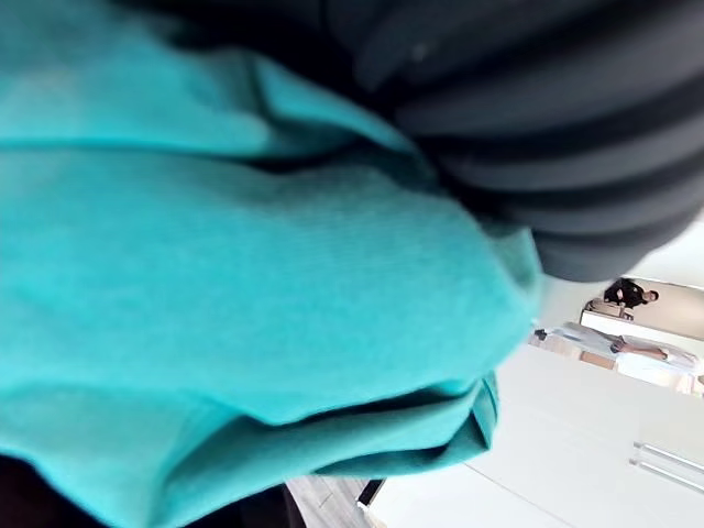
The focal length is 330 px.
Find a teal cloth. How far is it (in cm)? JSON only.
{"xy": [226, 327], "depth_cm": 6.4}
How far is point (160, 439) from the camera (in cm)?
7.7
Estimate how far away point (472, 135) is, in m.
0.064
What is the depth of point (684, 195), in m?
0.058
